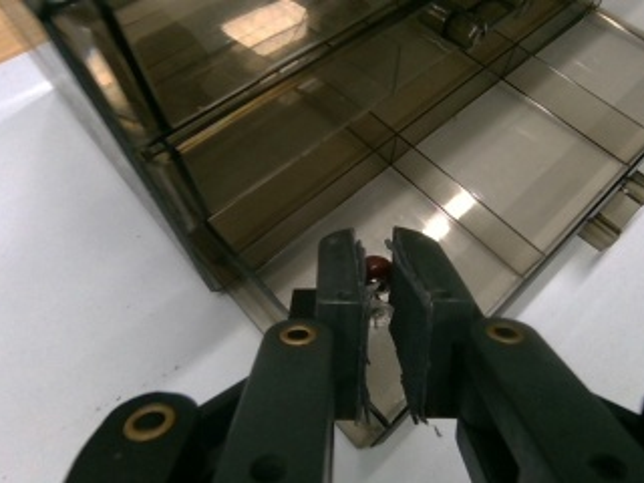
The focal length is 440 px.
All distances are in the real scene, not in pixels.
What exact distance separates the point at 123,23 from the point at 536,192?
0.489ft

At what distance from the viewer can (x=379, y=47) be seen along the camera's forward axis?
0.119 m

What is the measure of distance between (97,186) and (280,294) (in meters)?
0.088

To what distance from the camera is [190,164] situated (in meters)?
0.099

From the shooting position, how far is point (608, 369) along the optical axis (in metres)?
0.134

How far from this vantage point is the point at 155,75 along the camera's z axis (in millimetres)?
79

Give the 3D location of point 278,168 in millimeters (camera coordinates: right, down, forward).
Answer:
(-12, -21, 124)

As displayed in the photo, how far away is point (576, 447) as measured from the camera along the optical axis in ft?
0.155

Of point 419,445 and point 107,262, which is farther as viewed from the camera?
point 107,262

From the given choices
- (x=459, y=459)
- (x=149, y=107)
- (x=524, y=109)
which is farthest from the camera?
(x=524, y=109)

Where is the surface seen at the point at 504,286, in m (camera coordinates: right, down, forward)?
(0.062, 0.015, 0.147)

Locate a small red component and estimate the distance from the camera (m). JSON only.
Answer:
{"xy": [377, 268], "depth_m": 0.093}

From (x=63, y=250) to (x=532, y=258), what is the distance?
0.167 meters

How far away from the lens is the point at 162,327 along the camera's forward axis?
5.64 inches

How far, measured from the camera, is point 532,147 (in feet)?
0.573

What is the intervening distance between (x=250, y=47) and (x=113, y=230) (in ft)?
0.333

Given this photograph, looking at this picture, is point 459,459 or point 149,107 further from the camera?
point 459,459

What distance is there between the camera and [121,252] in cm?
15.7
